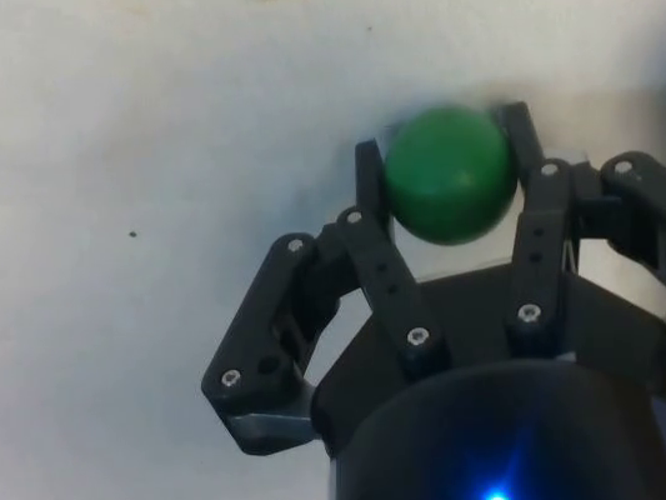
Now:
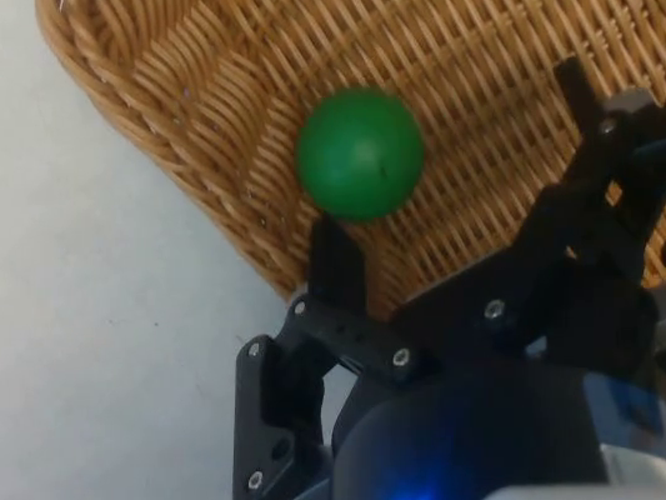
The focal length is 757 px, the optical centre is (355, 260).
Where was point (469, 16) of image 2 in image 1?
out of view
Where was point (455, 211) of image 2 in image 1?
out of view
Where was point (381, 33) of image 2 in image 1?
out of view
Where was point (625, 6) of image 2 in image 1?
out of view
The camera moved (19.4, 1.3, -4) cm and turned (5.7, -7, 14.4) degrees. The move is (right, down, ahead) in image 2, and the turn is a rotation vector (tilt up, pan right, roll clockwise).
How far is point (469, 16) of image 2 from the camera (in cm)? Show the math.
Same point in image 1: out of view, so can't triangulate
Estimated depth ≈ 26.4 cm
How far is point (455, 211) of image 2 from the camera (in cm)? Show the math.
Same point in image 1: out of view, so can't triangulate
Estimated depth ≈ 30.5 cm
